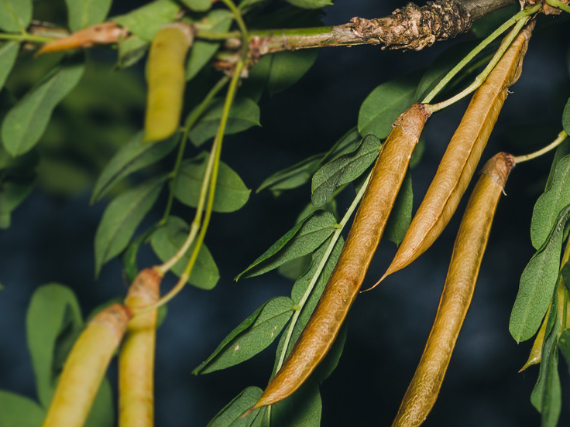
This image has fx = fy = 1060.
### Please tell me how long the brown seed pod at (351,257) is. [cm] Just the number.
4.4

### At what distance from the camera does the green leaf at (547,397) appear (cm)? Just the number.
14.2

